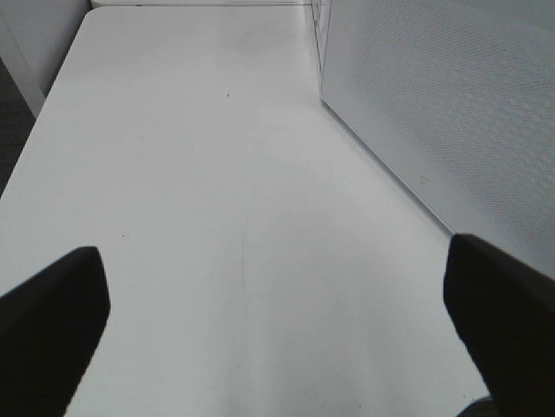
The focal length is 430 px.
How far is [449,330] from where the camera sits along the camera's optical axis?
371 millimetres

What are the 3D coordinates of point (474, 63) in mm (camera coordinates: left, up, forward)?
(-141, 104, 311)

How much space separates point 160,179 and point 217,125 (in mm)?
102

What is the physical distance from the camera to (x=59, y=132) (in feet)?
1.67

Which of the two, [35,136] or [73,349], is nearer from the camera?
[73,349]

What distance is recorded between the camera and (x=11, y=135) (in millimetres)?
1502

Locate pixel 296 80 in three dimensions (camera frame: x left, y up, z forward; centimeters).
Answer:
(-2.6, 16.8, 56.8)

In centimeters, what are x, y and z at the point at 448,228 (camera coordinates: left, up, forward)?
(-16.1, -1.8, 41.3)

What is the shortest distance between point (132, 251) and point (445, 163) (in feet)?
0.97

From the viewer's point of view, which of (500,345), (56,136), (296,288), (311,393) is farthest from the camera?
(56,136)

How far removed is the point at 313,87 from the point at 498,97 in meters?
0.29

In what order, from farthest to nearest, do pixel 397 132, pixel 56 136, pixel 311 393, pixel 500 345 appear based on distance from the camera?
pixel 56 136 > pixel 397 132 > pixel 311 393 > pixel 500 345

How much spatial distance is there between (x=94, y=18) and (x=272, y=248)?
48.8cm

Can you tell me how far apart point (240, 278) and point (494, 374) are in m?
0.30

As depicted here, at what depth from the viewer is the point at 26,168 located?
474 millimetres

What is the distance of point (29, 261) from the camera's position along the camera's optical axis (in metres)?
0.41

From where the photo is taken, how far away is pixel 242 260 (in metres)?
0.41

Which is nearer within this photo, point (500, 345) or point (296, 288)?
point (500, 345)

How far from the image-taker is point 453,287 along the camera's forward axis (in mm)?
120

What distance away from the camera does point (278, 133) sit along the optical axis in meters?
0.51

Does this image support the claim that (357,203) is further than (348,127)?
No

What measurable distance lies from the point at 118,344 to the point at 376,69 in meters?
0.33

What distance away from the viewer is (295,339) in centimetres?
36.4
